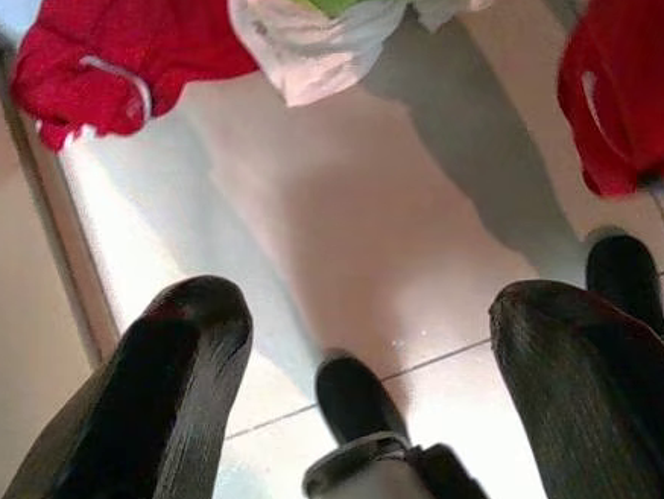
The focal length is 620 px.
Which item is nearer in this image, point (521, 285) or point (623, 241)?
point (521, 285)

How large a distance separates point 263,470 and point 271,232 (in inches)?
9.63

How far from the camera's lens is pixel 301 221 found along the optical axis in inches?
24.63

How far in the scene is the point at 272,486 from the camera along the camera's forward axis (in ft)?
2.069

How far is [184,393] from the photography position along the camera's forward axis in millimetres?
68

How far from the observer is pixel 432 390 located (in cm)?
62.6

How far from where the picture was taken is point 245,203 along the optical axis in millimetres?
625

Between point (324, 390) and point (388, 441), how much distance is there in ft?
0.953

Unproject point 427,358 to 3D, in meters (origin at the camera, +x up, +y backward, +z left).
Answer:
(-0.110, -0.626, -0.097)

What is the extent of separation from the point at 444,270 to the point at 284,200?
0.578 feet

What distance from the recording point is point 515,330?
0.096 m

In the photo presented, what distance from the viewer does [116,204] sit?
62.4cm

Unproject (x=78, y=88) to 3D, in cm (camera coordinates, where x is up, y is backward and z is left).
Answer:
(14.9, -56.4, 23.6)

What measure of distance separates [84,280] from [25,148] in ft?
0.467

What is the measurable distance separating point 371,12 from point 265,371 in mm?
370

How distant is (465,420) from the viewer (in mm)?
625

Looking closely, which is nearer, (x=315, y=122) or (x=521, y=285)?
(x=521, y=285)

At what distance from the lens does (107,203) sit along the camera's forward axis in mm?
623

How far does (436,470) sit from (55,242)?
468 mm

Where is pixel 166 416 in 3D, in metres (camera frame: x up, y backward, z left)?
(-0.017, -0.064, 0.017)
